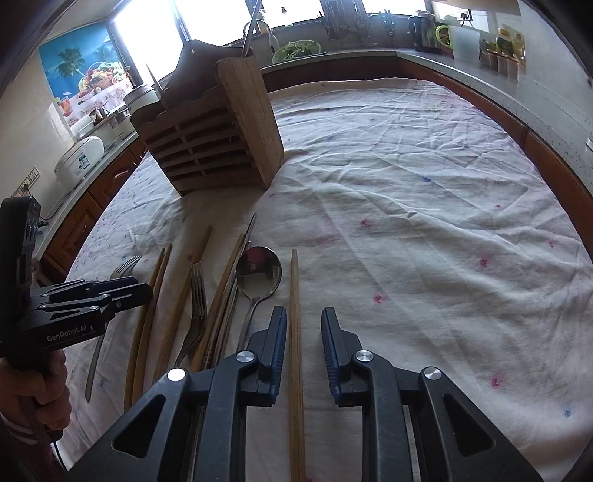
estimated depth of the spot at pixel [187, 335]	5.7 in
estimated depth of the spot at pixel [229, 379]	2.6 in
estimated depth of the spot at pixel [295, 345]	4.8 in
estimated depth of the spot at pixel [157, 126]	7.1 in
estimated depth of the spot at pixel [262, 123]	7.8 in
